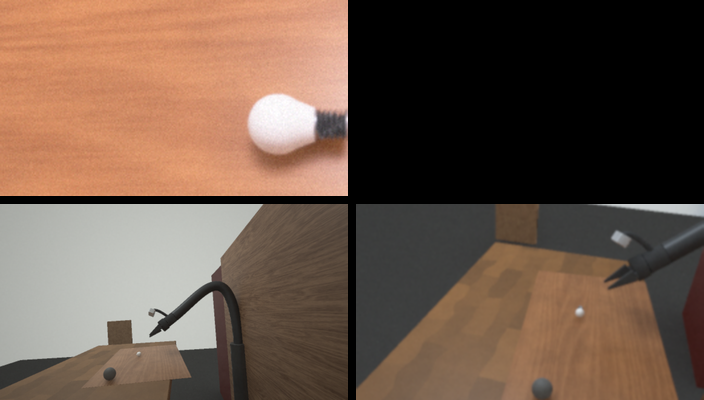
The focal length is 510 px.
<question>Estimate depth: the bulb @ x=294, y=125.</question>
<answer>180 mm.</answer>
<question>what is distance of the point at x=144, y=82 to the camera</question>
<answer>231 mm.</answer>
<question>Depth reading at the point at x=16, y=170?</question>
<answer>236 mm.</answer>
